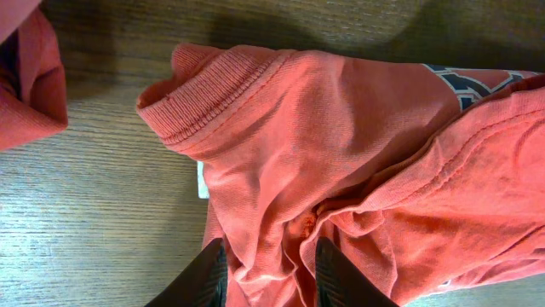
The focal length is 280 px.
From this vantage point, how far off is the spot located at x=341, y=128?

Roughly 122 mm.

Pixel x=341, y=257: less than 100 mm from camera?

Yes.

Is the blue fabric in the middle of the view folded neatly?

The fabric in the middle is coral red, not blue, and it's crumpled rather than neatly folded.

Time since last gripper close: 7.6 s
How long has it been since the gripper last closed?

It has been 7.6 s since the gripper last closed.

What's the distance from my viewpoint to pixel x=302, y=89?

Roughly 113 mm.

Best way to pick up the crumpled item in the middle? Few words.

Pinch a raised fold, lift gently

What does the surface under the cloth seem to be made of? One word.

Wood

